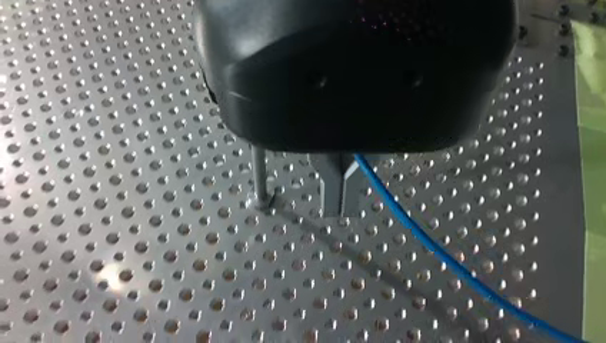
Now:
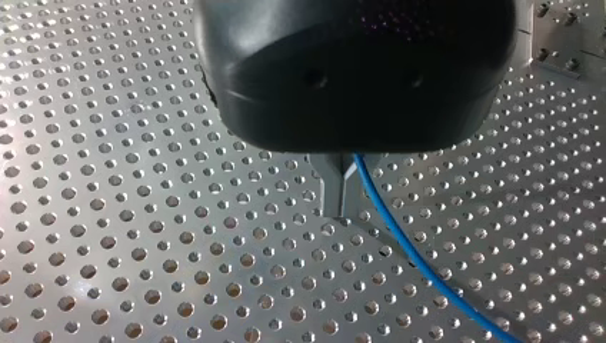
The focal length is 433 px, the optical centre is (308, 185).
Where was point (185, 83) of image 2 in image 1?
[175, 81]
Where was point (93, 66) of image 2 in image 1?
[88, 71]
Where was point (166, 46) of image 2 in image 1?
[155, 45]
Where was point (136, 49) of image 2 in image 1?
[127, 50]
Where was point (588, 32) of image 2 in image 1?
out of view
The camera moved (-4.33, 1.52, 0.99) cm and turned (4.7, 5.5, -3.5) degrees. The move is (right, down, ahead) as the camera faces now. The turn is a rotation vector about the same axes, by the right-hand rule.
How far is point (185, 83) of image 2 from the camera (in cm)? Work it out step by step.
Same point in image 1: (175, 81)
Lens distortion: small
Corrected for the turn = (175, 81) rotated by (-4.7, -5.5, 3.5) degrees = (136, 106)
Parallax in x = 136 - 185 = -49 px
Pixels from centre = 136 - 308 = -172 px
Depth = (focal length * move right - pixels from centre * move ahead) / parallax = (433 * (-4.33) - (-172) * 0.99) / (-49) = (-1874.89 - (-170.28)) / (-49) = -1704.61 / (-49) = 34.8 cm
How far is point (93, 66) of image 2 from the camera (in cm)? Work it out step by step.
Same point in image 1: (88, 71)
Lens distortion: small
Corrected for the turn = (88, 71) rotated by (-4.7, -5.5, 3.5) degrees = (45, 88)
Parallax in x = 45 - 93 = -48 px
Pixels from centre = 45 - 308 = -263 px
Depth = (focal length * move right - pixels from centre * move ahead) / parallax = (433 * (-4.33) - (-263) * 0.99) / (-48) = (-1874.89 - (-260.37)) / (-48) = -1614.52 / (-48) = 33.6 cm
